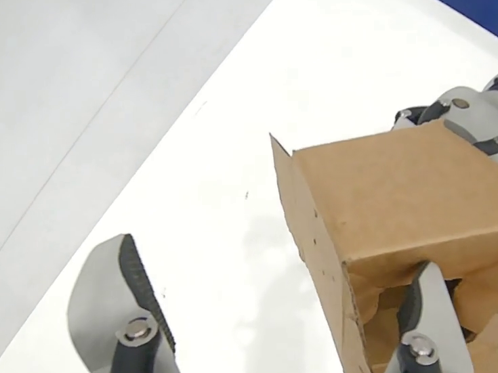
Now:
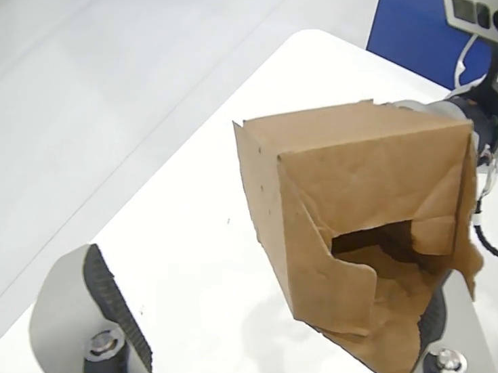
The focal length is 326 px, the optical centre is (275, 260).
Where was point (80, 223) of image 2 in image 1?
[74, 166]
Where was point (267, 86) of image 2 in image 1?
[284, 24]
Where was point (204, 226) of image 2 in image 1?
[221, 198]
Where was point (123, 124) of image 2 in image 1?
[108, 48]
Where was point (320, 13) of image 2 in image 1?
out of view
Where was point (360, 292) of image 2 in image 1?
out of view
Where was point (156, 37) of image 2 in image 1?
out of view
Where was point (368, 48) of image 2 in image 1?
out of view
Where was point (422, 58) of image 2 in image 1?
out of view
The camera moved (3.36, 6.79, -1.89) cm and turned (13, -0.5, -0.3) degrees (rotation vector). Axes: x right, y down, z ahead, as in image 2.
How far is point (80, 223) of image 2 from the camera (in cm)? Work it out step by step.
Match in image 1: (74, 166)
Lens distortion: too large to triangulate
Estimated depth ≈ 127.9 cm
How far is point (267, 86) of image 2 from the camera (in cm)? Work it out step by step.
Match in image 1: (284, 24)
Lens distortion: too large to triangulate
Estimated depth ≈ 57.8 cm
